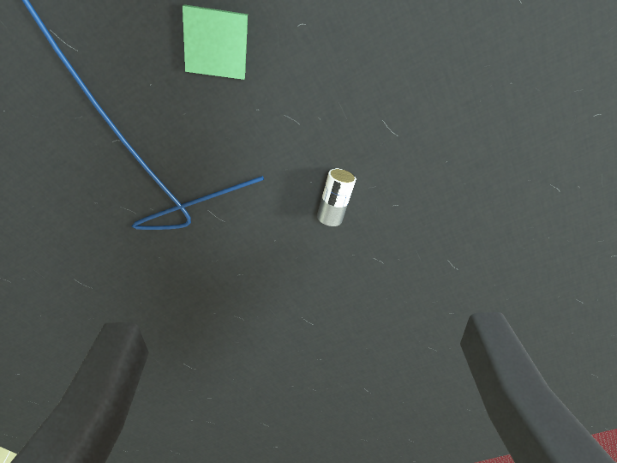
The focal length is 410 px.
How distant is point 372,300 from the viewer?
499mm

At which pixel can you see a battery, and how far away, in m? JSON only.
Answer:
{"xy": [336, 196], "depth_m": 0.374}

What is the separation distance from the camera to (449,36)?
316mm

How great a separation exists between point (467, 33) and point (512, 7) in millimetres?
35

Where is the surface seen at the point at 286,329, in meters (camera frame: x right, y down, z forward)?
(-0.029, 0.128, 0.530)

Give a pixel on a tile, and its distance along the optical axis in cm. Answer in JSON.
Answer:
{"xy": [214, 41], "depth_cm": 30.9}

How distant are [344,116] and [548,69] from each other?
17.0cm

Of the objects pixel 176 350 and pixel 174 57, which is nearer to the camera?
pixel 174 57

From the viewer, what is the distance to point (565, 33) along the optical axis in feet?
1.04

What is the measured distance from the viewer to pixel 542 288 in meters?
0.49

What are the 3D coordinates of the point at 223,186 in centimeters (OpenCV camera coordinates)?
(-8.3, -4.4, 39.5)

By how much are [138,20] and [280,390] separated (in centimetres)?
51.6

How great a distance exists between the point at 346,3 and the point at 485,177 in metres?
0.21

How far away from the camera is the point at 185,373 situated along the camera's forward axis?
584mm

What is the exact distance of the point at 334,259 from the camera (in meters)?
0.46

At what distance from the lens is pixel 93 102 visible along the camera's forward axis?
1.107 ft

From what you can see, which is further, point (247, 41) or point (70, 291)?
point (70, 291)

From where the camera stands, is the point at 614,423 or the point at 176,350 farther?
the point at 614,423

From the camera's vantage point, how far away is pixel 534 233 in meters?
0.44
